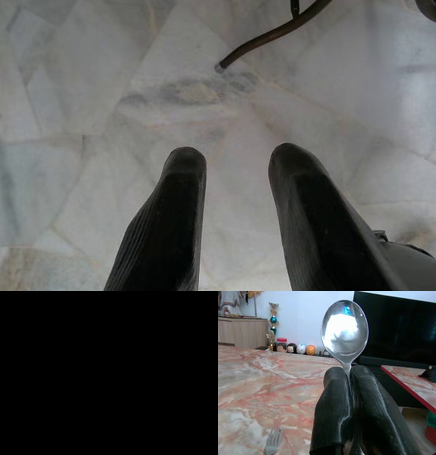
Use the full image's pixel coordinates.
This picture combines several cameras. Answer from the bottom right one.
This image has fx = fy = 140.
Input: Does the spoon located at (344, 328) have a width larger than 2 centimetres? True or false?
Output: true
